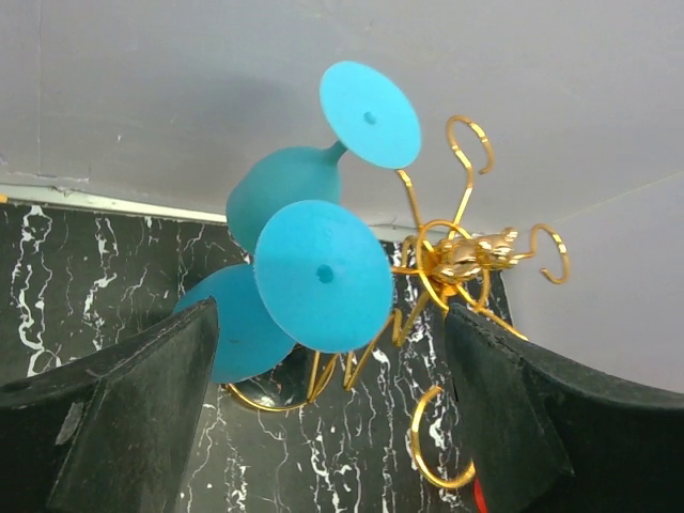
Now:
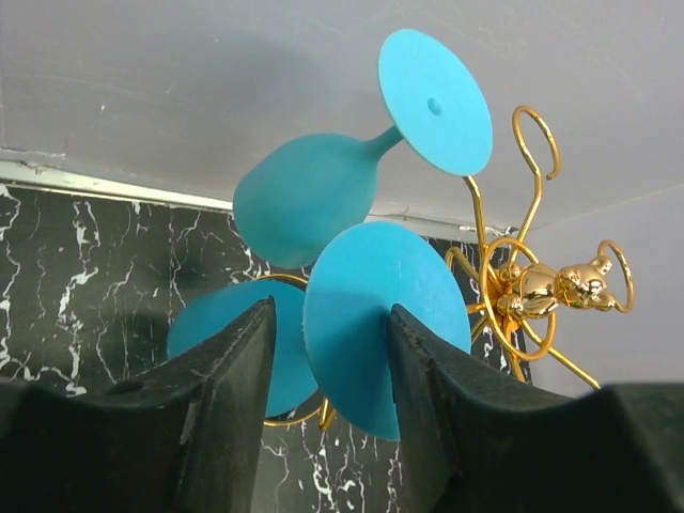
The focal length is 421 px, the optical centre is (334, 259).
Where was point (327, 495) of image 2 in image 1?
[325, 477]
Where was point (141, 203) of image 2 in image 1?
[152, 218]
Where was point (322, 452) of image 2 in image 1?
[319, 438]
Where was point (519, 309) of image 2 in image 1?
[450, 274]
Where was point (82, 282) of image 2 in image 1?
[104, 286]
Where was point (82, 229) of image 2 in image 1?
[103, 241]
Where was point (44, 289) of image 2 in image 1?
[71, 291]
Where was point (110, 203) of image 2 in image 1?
[126, 219]
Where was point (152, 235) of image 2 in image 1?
[162, 245]
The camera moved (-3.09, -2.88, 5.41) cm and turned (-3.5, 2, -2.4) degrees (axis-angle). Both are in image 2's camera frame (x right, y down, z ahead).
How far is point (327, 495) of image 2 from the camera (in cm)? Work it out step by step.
Match in image 1: (325, 477)
Lens distortion: small
With the camera's turn undone = (325, 477) rotated by (3.5, -2, 2.4) degrees = (302, 445)
Parallax in y = 445 - 495 = -50 px
Pixels from centre = 445 - 259 = 186 px
Depth = (focal length * move down - pixels from centre * move ahead) / parallax = (421 * (-2.88) - 186 * 5.41) / (-50) = (-1212.48 - 1006.26) / (-50) = -2218.74 / (-50) = 44.4 cm
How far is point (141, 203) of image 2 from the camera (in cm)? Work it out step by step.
Match in image 1: (152, 218)
Lens distortion: small
With the camera's turn undone = (152, 218) rotated by (3.5, -2, 2.4) degrees = (135, 183)
Parallax in y = 183 - 203 = -20 px
Pixels from centre = 183 - 259 = -76 px
Depth = (focal length * move down - pixels from centre * move ahead) / parallax = (421 * (-2.88) - (-76) * 5.41) / (-20) = (-1212.48 - (-411.16)) / (-20) = -801.32 / (-20) = 40.1 cm
